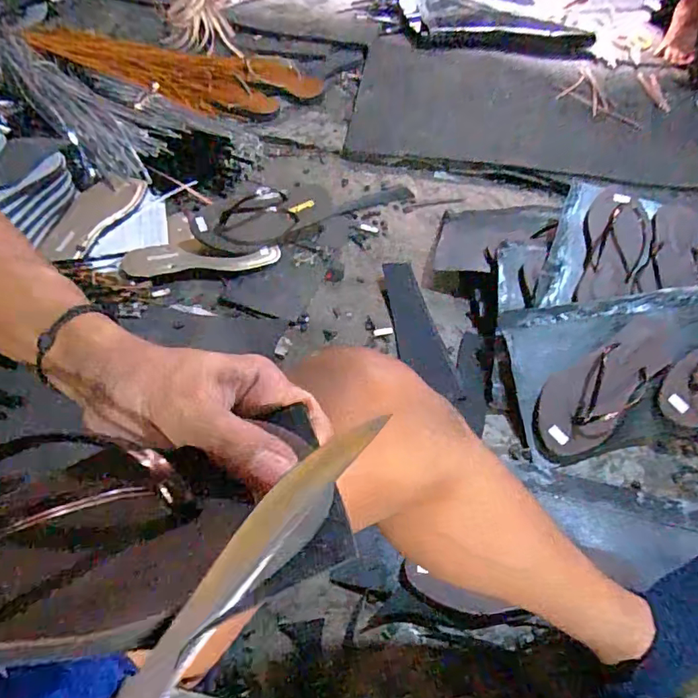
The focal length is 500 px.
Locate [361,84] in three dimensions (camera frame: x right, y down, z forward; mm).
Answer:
(30, -633, 1214)

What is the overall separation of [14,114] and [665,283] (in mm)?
1111

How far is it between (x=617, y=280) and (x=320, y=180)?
572 mm

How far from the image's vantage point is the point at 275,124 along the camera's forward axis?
1058 mm

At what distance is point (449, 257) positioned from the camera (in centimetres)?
85.2

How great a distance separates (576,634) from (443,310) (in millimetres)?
492

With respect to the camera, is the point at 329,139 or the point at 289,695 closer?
the point at 289,695

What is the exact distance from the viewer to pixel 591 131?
1.15 metres

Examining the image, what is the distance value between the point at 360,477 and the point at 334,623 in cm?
29.6

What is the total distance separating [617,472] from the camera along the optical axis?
0.61 metres

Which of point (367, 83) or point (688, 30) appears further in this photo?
point (688, 30)

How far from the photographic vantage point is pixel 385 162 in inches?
42.90

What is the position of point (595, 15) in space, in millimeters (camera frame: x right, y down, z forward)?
(763, -1031, 1556)

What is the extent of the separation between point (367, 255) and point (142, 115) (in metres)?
0.52

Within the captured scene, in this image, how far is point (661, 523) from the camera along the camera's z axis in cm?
56.1

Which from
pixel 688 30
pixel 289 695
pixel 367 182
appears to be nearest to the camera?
pixel 289 695

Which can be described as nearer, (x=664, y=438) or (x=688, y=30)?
(x=664, y=438)

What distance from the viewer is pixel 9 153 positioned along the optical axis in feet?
2.71

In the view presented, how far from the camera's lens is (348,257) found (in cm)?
85.9

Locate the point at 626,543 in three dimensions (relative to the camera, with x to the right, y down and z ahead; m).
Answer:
(0.305, 0.213, 0.535)

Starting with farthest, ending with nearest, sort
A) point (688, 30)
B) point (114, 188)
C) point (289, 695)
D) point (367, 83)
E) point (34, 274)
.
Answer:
point (688, 30) → point (367, 83) → point (114, 188) → point (289, 695) → point (34, 274)

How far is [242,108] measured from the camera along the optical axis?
1114 mm

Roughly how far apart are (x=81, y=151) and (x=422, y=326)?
68.1cm
